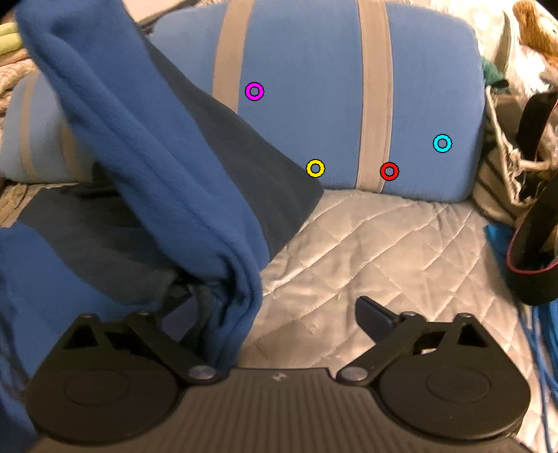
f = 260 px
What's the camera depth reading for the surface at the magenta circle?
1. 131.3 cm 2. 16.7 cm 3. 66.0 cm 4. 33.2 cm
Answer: 4. 33.2 cm
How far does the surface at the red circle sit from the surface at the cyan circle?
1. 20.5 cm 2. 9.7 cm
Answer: 2. 9.7 cm
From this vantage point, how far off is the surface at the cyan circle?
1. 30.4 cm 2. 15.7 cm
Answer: 1. 30.4 cm
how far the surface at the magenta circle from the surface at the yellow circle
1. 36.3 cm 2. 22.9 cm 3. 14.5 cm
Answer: 3. 14.5 cm
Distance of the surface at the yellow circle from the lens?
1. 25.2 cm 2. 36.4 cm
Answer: 2. 36.4 cm
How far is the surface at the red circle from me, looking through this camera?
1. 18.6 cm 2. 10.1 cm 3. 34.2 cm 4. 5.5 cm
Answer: 3. 34.2 cm
